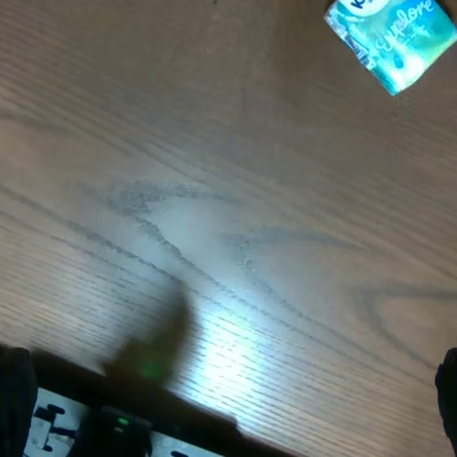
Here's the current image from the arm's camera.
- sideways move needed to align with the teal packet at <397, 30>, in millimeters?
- Right by 107 mm
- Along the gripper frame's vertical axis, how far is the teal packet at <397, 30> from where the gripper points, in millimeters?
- Up by 68 mm
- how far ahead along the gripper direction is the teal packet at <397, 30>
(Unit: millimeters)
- 226 mm
